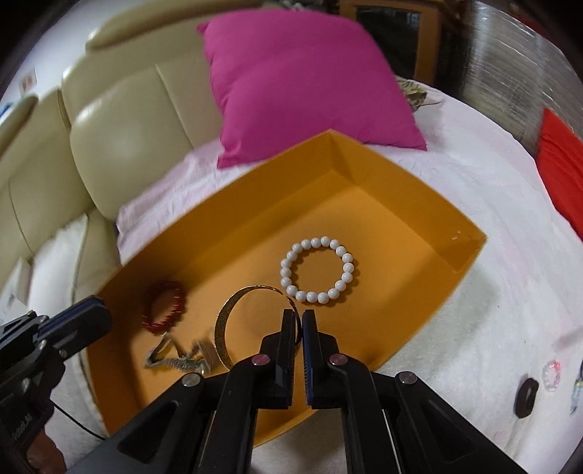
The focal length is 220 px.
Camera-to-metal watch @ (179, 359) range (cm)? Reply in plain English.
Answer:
I'd estimate 17.4 cm.
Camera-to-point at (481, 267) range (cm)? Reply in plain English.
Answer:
I'd estimate 19.2 cm.
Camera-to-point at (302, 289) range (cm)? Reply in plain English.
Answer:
I'd estimate 19.5 cm.
